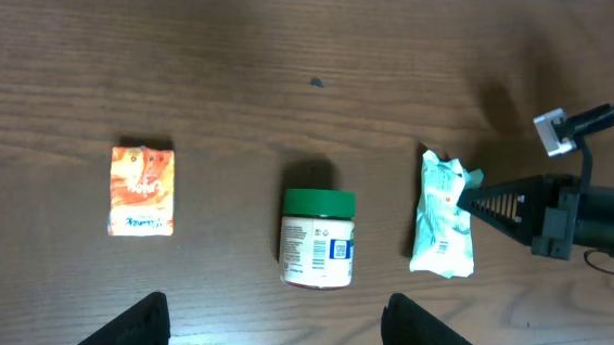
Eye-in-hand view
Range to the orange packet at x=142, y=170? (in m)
0.298 m.
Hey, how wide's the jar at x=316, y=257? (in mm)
63 mm.
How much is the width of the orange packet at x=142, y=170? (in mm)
50 mm.
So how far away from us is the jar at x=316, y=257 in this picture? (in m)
0.295 m.
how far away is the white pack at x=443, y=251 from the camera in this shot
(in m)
0.378 m.
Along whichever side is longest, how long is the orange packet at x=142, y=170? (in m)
0.073 m.
